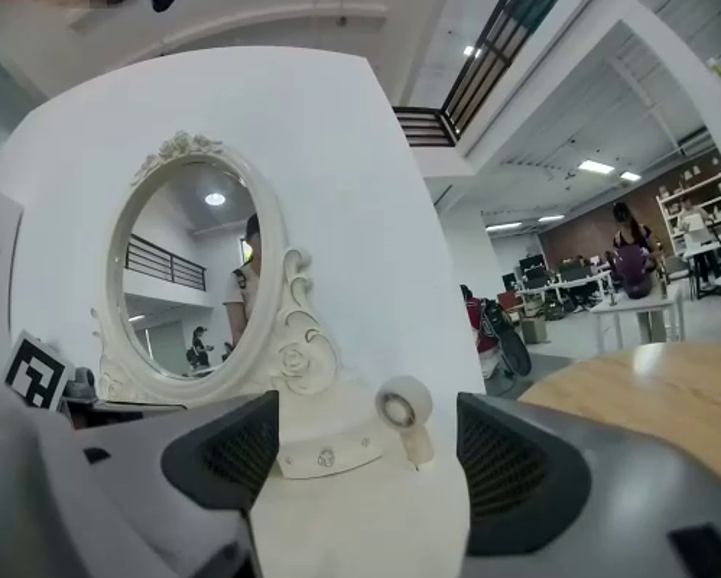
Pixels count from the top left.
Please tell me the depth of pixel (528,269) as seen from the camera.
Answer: 4591 millimetres
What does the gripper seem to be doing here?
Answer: It seems to be reaching toward a small handheld fan on a white vanity table.
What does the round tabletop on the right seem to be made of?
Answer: Light-coloured wood
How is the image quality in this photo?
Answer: The photo is evenly lit but a bit soft, with strong wide-angle distortion.
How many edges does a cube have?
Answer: Twelve edges
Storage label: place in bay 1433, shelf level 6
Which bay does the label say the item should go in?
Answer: The label says it should go in bay 1433.
